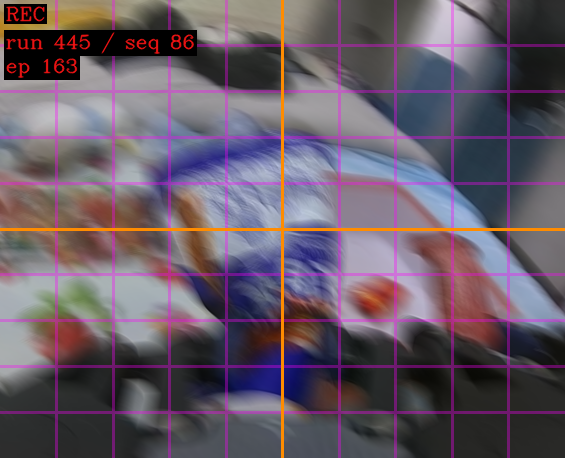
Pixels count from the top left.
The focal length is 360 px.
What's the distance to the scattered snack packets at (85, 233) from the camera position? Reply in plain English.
The depth of the scattered snack packets at (85, 233) is 45.4 cm.
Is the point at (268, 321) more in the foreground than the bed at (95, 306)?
yes
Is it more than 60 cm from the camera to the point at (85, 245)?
no
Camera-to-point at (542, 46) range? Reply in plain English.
From where the picture was taken, the point at (542, 46) is about 101.6 cm away.
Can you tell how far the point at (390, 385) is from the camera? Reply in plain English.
The point at (390, 385) has a depth from the camera of 7.4 cm.
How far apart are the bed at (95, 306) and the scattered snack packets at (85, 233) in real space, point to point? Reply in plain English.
In the real scene, the bed at (95, 306) and the scattered snack packets at (85, 233) are separated by 11.7 cm, point to point.
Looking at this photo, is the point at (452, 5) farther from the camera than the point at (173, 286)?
yes
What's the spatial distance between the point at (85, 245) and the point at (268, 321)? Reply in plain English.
The distance from the point at (85, 245) to the point at (268, 321) is 41.9 cm.
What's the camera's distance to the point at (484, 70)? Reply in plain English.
The distance between the lens and the point at (484, 70) is 204.5 cm.
